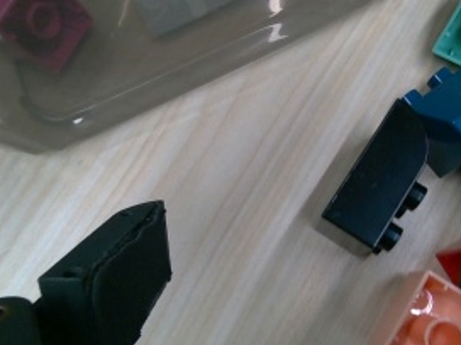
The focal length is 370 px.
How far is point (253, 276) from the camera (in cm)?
14.3
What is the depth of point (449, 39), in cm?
15.4
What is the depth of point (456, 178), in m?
0.148
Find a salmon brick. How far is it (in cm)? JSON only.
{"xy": [436, 337], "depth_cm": 11.7}
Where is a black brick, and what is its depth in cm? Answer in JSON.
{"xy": [377, 181], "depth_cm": 11.7}
